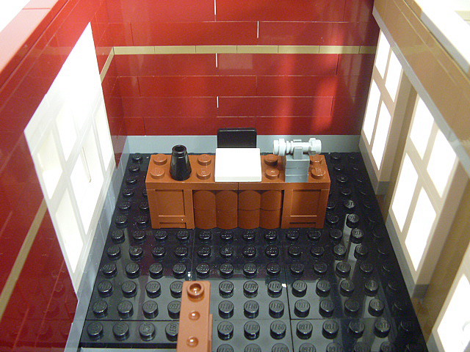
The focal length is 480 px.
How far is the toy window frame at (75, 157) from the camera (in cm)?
14.8
